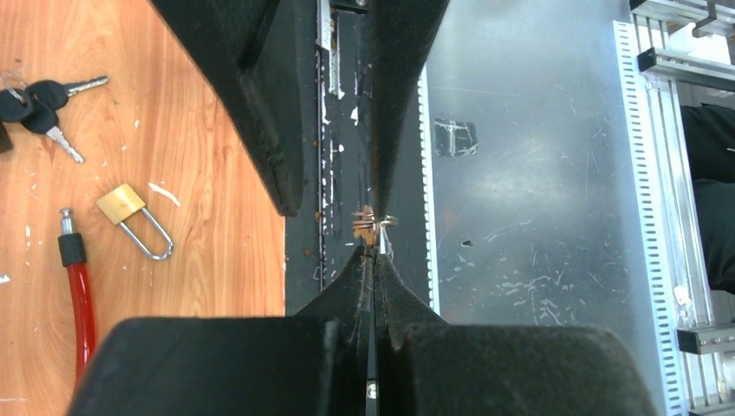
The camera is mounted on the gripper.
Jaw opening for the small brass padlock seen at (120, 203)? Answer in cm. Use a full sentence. The estimated width of the small brass padlock seen at (120, 203) is 2.5 cm.
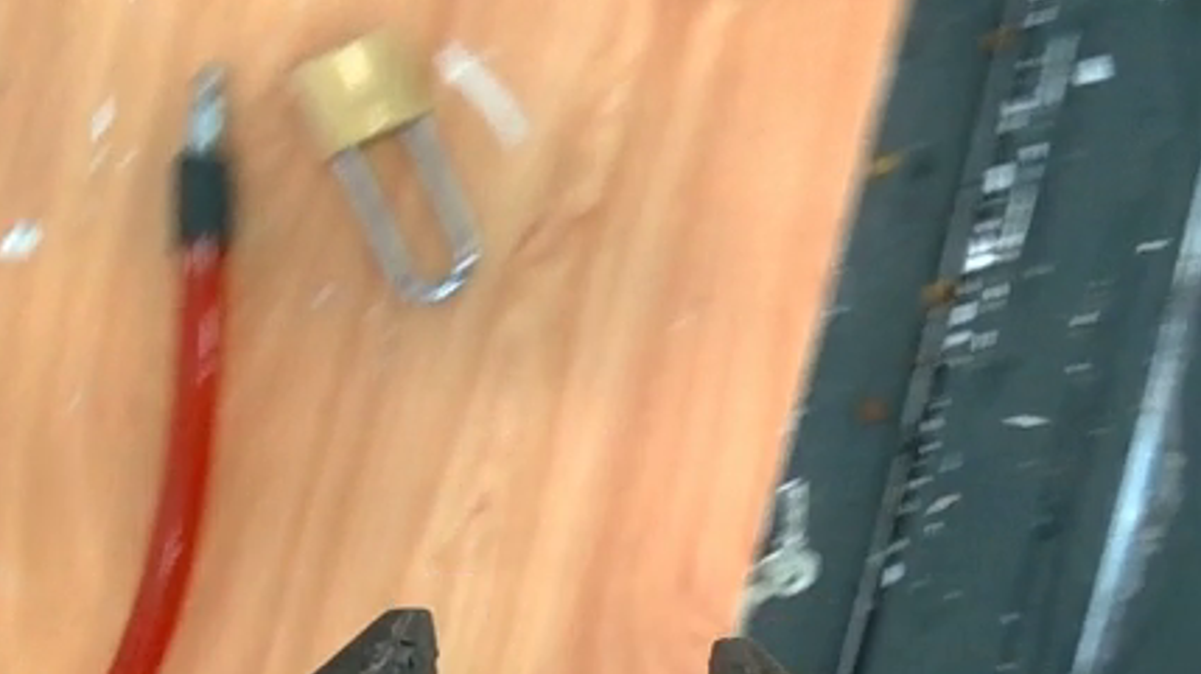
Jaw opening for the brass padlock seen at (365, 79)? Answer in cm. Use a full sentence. The estimated width of the brass padlock seen at (365, 79) is 3.0 cm.
